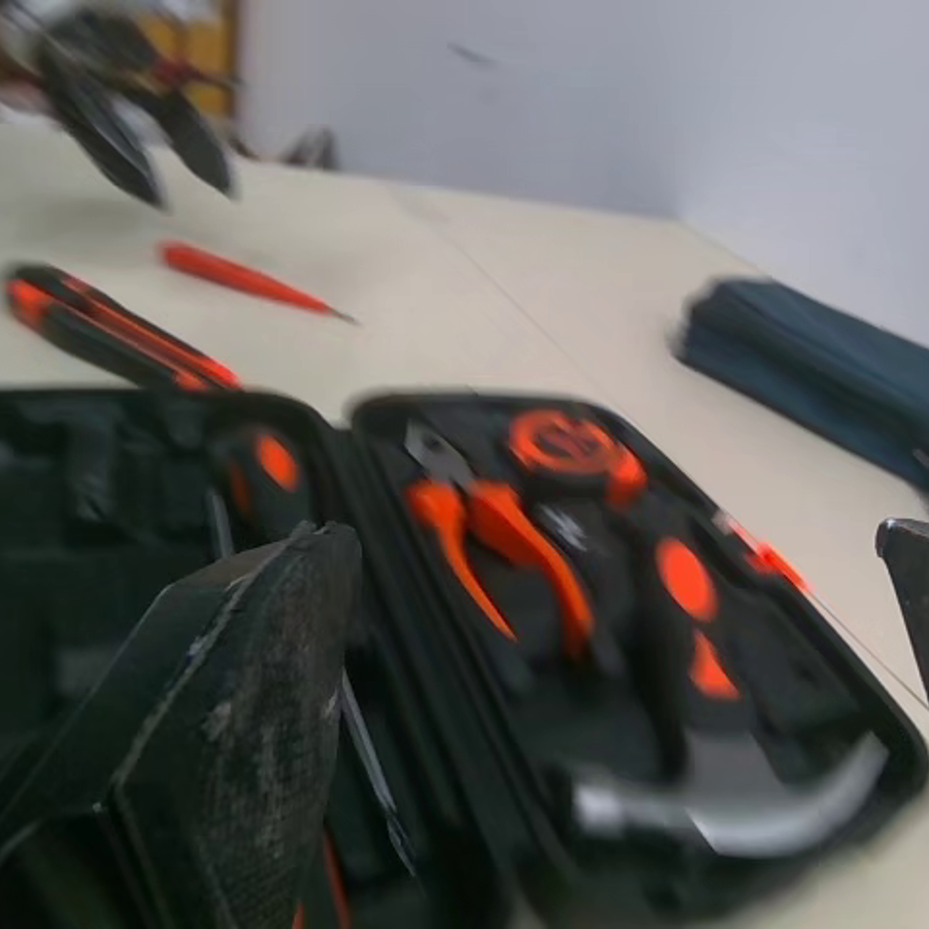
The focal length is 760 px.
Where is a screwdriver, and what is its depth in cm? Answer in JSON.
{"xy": [186, 260], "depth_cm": 44.3}
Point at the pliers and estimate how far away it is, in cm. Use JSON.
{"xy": [95, 57], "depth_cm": 41.1}
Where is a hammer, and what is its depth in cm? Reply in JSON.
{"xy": [728, 804], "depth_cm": 21.0}
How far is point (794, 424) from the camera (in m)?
0.54
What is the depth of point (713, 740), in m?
0.23
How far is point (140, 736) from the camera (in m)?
0.06
